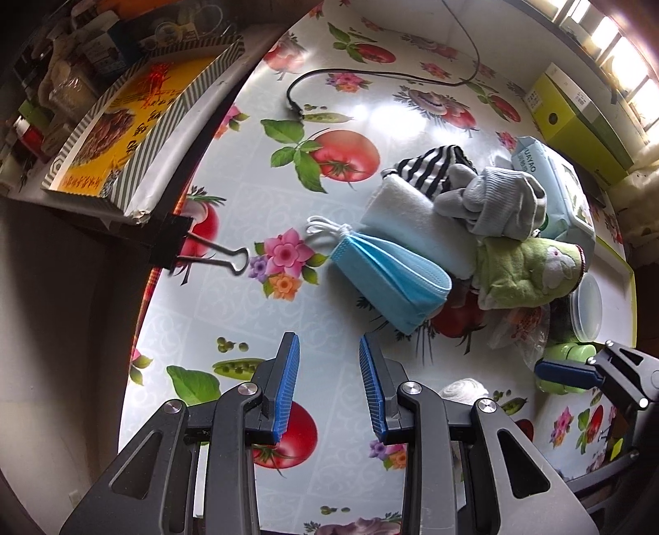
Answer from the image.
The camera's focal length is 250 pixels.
Please report the distance between the lens and the spot at pixel (206, 422).
(A) 0.07 m
(B) 0.04 m
=> (A) 0.07 m
What's the distance to the spot at pixel (325, 106) from the camera position?
(A) 0.24 m
(B) 0.53 m
(C) 0.36 m
(D) 0.78 m
=> (A) 0.24 m
is the camera less than 0.1 m away from the spot at pixel (384, 383)
(A) No
(B) Yes
=> (B) Yes
